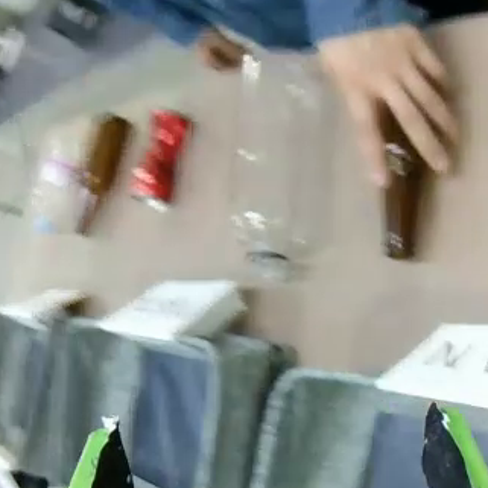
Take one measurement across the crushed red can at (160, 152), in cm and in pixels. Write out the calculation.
Actual size ≈ 12.9 cm
Edge pixels: (147, 204), (172, 111)
Apparent size = √((172 - 147)² + (204 - 111)²) = 96 px
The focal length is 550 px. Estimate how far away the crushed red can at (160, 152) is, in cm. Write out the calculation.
Distance from the camera = focal length · actual size / apparent size = 550 · 12.9 / 96 = 73.9 cm
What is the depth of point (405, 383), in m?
0.34
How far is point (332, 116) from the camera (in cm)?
55.2
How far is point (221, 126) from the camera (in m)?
0.68
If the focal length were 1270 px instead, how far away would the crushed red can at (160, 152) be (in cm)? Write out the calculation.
Distance from the camera = focal length · actual size / apparent size = 1270 · 12.9 / 96 = 170.7 cm
